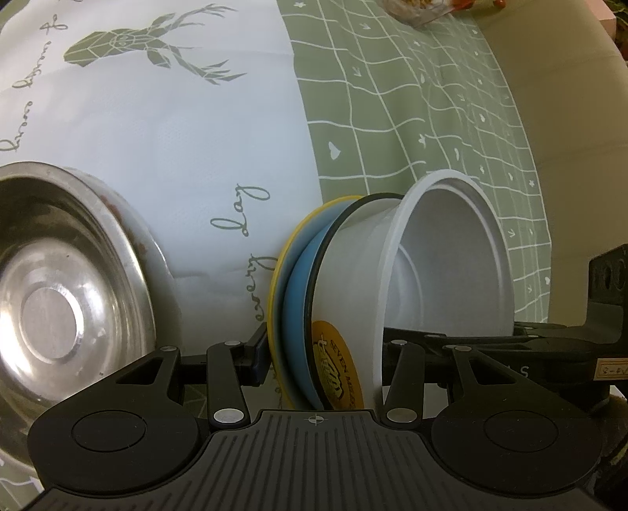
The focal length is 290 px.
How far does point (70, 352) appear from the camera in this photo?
133mm

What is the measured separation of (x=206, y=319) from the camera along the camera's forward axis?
18.1cm

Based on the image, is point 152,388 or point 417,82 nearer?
point 152,388

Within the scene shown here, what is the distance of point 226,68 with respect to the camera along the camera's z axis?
0.198 meters

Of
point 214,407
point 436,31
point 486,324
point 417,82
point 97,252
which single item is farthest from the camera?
point 436,31

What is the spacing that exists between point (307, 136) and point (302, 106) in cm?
3.0

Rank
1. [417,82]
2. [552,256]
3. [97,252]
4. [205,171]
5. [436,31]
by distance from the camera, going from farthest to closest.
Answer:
[552,256], [436,31], [417,82], [205,171], [97,252]

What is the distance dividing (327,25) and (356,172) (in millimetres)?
188

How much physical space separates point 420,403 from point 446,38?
1.870 feet

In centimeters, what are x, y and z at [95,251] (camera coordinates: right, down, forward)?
(-12.9, -0.6, 14.1)

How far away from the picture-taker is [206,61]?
190 millimetres

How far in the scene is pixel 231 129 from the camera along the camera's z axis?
0.649 feet

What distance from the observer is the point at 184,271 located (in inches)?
6.95

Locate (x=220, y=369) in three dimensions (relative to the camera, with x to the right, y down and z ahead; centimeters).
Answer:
(-2.8, 3.4, 8.3)

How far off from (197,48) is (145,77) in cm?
5.3

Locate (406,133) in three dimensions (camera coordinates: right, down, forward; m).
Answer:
(0.088, -0.119, 0.248)

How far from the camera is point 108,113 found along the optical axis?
0.155 m

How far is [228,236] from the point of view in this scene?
192 mm

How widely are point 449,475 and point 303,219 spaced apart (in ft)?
0.634

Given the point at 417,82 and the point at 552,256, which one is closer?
the point at 417,82

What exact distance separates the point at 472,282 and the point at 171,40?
0.985 feet

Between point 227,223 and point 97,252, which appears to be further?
point 227,223

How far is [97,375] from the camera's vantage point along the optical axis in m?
0.139
